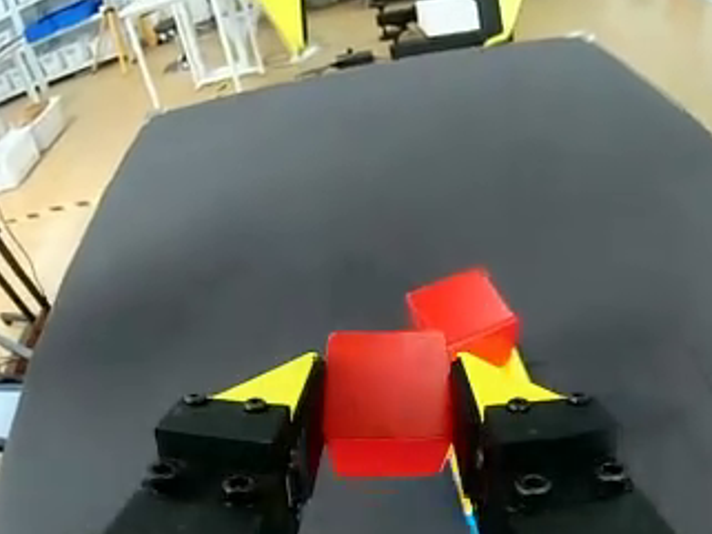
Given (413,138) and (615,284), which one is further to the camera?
(413,138)

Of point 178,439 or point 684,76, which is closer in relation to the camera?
point 178,439

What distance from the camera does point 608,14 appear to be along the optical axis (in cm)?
260.0

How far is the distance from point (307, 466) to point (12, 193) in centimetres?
312.8

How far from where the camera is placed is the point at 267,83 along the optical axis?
261.7 centimetres

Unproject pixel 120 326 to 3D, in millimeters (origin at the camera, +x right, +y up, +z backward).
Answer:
(-192, -55, -349)

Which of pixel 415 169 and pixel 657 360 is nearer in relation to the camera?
pixel 657 360

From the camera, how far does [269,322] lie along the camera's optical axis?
0.329m

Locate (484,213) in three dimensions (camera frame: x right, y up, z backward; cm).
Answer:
(10.3, 4.2, -36.7)

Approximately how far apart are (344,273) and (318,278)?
0.80 inches

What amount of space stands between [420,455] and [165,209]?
42.1 cm

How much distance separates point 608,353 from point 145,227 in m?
0.418

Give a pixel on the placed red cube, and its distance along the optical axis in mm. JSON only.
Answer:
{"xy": [462, 313], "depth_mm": 162}

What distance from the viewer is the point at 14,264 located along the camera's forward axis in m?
1.216

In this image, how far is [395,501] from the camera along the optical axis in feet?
0.742

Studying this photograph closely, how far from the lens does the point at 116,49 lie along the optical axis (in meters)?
3.471

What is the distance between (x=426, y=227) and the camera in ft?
1.211

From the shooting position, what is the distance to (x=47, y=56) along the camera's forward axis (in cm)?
364.7
